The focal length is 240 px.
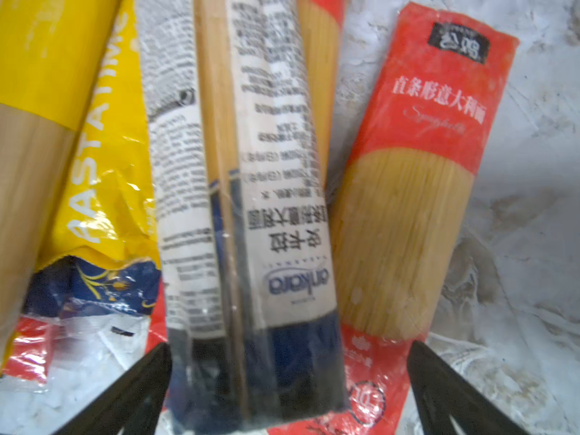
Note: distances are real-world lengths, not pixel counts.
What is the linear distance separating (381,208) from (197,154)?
11.2 cm

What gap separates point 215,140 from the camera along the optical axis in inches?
3.75

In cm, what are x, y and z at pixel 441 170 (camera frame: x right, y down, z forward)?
(9.4, -2.7, 15.1)

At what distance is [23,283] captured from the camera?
12.6 cm

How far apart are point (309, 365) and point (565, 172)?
23.0 centimetres

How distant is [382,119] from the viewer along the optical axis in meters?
0.160

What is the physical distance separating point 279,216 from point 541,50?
0.820 ft

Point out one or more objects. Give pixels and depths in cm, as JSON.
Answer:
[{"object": "red pack", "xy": [428, 146], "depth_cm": 15.2}, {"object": "white-labelled pack", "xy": [248, 189], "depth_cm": 9.5}]

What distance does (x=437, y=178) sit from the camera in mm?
151

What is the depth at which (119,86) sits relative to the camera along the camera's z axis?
0.447 feet

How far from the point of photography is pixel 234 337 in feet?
0.286

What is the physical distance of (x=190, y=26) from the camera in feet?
0.335

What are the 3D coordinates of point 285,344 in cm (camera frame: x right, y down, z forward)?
(-0.2, 4.4, 8.9)

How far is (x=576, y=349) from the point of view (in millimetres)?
167

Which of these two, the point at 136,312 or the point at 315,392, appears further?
the point at 136,312

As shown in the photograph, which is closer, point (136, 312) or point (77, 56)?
point (77, 56)

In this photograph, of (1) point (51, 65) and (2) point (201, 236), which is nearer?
(2) point (201, 236)

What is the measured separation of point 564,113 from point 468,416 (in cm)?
23.4
